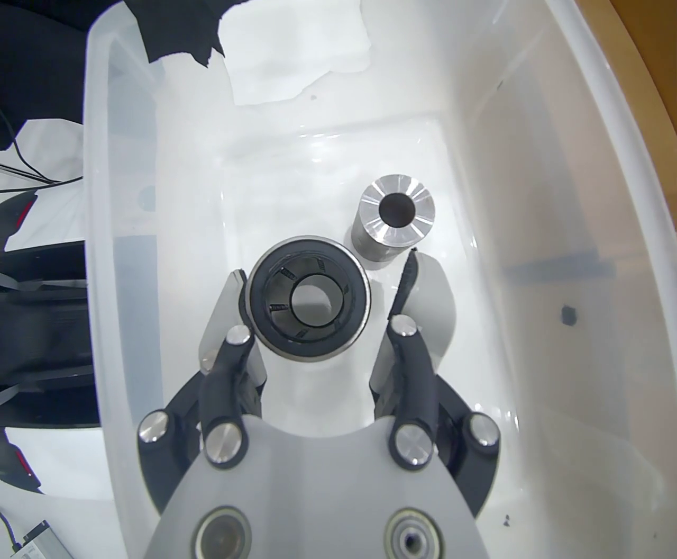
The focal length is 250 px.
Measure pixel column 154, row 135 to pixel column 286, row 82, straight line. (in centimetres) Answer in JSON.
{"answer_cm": 7.6}

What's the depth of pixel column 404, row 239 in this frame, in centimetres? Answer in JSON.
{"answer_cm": 12.3}

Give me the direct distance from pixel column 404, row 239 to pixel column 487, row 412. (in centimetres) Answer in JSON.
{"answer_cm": 13.1}

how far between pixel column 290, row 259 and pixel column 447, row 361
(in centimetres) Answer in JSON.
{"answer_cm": 12.7}

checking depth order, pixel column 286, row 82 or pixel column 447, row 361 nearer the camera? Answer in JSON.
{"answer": "pixel column 286, row 82"}

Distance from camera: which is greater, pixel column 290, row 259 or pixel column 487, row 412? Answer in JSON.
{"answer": "pixel column 487, row 412"}

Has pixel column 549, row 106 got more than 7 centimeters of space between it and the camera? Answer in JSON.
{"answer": true}

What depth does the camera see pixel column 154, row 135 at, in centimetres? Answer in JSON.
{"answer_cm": 12.1}

